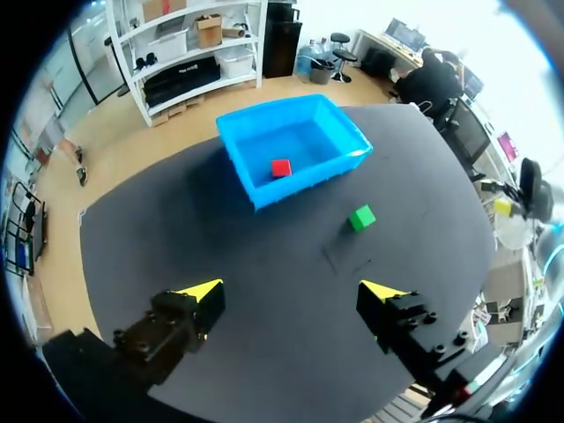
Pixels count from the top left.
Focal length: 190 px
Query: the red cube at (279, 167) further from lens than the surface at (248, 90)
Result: Nope.
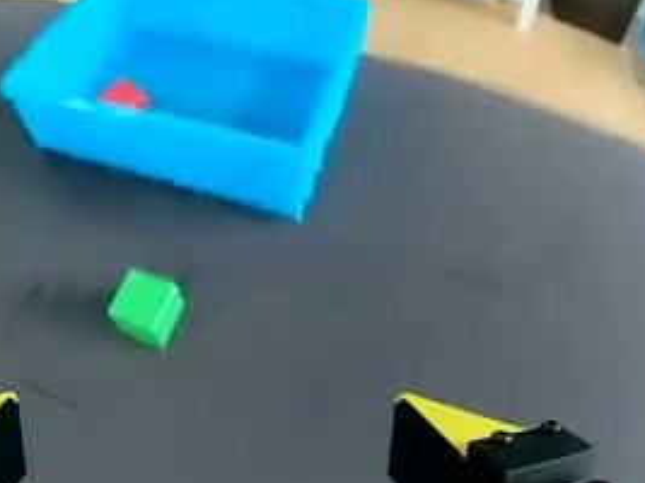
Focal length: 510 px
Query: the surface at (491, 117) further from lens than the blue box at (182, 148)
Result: Yep.
